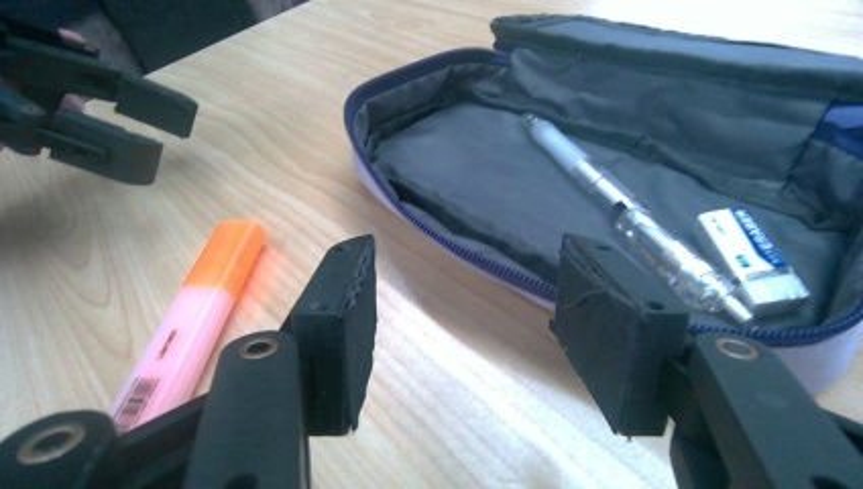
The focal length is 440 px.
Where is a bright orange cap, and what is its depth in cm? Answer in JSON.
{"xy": [220, 269], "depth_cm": 19.5}
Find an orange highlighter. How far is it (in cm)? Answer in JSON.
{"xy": [165, 373], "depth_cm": 16.4}
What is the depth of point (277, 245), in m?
0.222
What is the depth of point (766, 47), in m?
0.235
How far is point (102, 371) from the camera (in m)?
0.186
